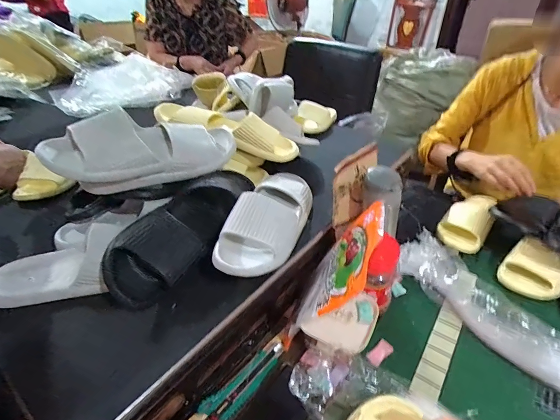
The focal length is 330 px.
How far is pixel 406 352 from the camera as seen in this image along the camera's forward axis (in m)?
0.538

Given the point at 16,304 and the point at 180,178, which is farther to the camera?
the point at 180,178

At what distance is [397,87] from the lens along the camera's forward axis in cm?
200.6

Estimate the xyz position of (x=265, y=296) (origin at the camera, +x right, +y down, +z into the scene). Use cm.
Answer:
(-2.4, 14.1, 54.0)

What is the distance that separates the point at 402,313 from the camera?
0.597 m

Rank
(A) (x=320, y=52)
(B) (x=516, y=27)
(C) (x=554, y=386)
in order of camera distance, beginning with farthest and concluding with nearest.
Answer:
(B) (x=516, y=27) > (A) (x=320, y=52) > (C) (x=554, y=386)

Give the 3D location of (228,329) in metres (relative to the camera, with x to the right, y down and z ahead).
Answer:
(-0.076, 0.175, 0.486)

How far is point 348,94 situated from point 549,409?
1.182m

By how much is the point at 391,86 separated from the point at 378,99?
0.332ft

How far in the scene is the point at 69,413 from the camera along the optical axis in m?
0.395

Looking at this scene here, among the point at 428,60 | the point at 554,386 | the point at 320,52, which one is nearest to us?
the point at 554,386

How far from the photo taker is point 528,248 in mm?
660

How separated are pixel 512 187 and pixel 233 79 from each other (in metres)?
0.705

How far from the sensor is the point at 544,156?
825mm

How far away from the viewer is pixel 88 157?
1.895 ft

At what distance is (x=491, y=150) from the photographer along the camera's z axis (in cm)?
89.1

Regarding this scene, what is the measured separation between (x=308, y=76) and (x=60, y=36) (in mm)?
1218

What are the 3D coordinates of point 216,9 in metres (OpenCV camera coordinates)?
(-0.293, -0.930, 1.539)

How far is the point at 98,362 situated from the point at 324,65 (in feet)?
4.437

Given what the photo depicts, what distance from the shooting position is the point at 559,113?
2.556ft

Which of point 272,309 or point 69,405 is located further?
point 272,309

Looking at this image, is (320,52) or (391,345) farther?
(320,52)

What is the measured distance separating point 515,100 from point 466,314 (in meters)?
0.591
